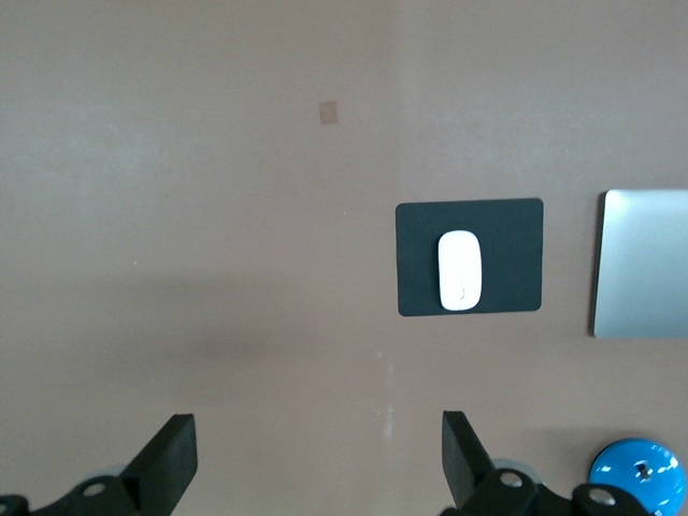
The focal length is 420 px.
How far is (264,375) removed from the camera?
0.625 metres

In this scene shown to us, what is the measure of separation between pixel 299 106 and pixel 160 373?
17.35 inches

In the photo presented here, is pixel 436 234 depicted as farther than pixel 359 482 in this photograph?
No

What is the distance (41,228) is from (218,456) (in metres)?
0.428

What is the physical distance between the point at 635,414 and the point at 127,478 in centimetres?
73.9

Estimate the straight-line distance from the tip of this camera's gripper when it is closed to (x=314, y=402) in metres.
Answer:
0.492

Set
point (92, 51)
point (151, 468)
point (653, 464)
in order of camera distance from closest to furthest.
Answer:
point (151, 468), point (92, 51), point (653, 464)

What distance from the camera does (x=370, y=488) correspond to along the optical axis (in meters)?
0.654

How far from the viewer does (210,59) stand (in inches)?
21.72

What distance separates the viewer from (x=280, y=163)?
1.879 ft

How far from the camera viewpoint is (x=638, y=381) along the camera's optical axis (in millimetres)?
620

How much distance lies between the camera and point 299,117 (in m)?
0.563

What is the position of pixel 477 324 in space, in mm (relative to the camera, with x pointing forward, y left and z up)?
(608, -191, -90)

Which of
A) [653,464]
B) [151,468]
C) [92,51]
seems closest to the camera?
[151,468]

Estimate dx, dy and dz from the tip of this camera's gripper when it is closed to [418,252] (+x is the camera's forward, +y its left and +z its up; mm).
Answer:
(427, -111, 77)

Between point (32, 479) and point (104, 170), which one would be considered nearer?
point (104, 170)

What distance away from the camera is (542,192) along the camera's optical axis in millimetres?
575

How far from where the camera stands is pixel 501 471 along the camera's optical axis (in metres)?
0.108

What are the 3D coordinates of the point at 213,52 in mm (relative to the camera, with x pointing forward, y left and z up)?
(550, 178, 280)

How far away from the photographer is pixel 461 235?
58.1cm

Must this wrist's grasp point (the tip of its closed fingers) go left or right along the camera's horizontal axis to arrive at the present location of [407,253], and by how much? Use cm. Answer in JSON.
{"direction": "right", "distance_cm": 9.6}

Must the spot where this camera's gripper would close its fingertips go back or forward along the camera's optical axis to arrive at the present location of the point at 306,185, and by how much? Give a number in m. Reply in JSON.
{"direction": "forward", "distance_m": 0.413}

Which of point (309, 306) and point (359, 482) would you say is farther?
point (359, 482)

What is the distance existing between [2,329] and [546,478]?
863 millimetres

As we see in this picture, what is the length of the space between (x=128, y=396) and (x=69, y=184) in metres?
0.324

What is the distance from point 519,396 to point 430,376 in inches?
5.50

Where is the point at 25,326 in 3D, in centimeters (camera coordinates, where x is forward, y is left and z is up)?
(61.6, 48.1, -9.5)
